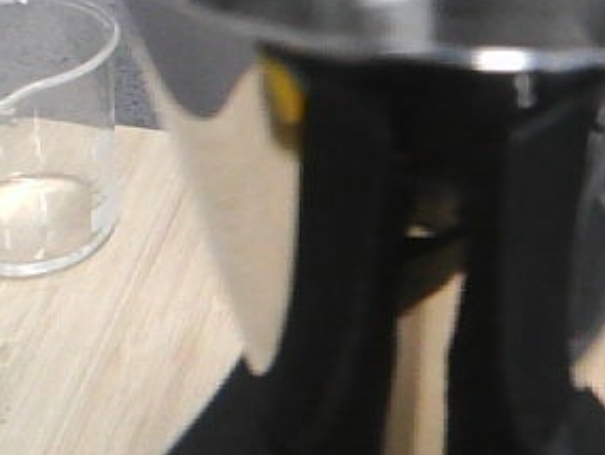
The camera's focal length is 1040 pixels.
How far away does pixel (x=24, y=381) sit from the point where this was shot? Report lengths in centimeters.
Approximately 26.2 centimeters.
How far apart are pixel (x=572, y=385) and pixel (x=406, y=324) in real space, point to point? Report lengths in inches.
That's roughly 0.8 inches.
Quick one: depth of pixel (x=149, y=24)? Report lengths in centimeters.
Roughly 7.0 centimeters.
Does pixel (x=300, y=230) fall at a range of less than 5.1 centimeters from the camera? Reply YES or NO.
NO
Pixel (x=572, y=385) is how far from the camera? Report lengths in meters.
Around 0.082 meters.
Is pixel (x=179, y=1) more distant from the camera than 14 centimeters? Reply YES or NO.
NO
